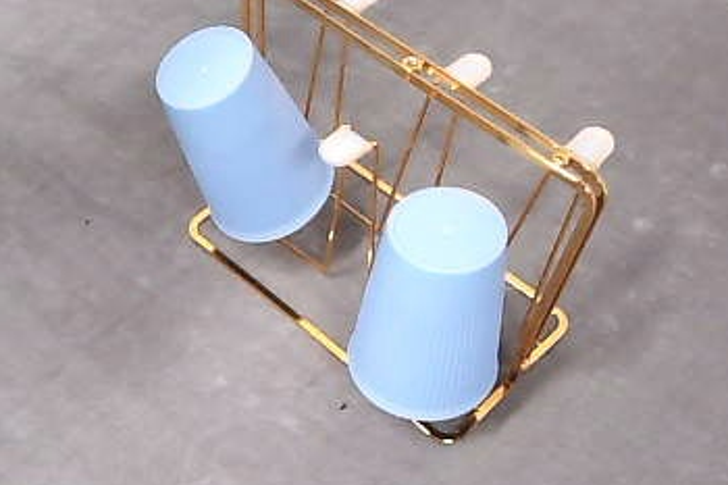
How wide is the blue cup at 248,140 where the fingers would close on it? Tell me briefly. 60 millimetres
